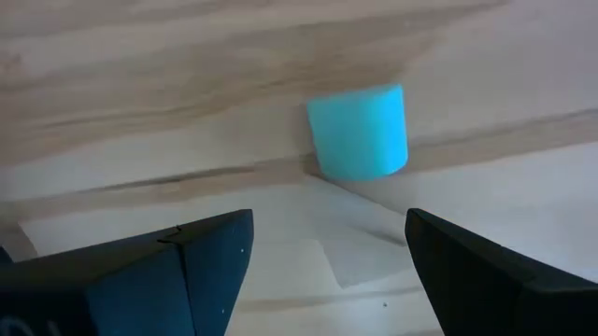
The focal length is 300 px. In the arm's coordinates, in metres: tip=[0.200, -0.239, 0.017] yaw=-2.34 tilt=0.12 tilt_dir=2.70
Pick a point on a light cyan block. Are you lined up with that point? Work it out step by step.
Light cyan block: at (360, 132)
Going straight down, the gripper lands at: (321, 180)
Error right in the picture ≈ 0.012 m
Error up in the picture ≈ 0.030 m
Picture right, in the arm's axes = (cos(yaw), sin(yaw)) = (cos(-2.34), sin(-2.34)) = (-0.696, -0.718)
Picture up, in the arm's axes = (-sin(yaw), cos(yaw)) = (0.718, -0.696)
Move = error right × picture right + error up × picture up = 0.012 × (-0.696, -0.718) + 0.030 × (0.718, -0.696) = (0.013, -0.029) m
New position = tip + move = (0.200, -0.239) + (0.013, -0.029) = (0.213, -0.268) m
Distance to move = √(0.013² + (-0.029)²) = 0.032 m
Lined up (within 0.02 m)? 0.032 ≥ 0.02, so no
